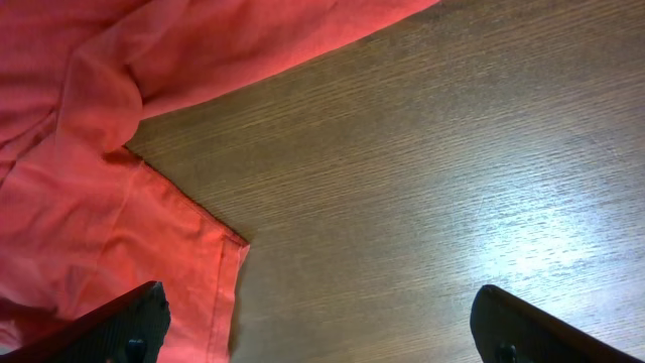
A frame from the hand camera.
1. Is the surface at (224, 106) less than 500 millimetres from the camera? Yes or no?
yes
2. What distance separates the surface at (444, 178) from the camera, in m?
0.229 metres
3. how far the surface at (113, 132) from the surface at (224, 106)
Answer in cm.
8.7 centimetres
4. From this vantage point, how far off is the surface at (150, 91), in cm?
22.8 centimetres
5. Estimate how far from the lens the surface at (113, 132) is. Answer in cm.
23.8 centimetres
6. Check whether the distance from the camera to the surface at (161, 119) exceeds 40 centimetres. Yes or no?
no
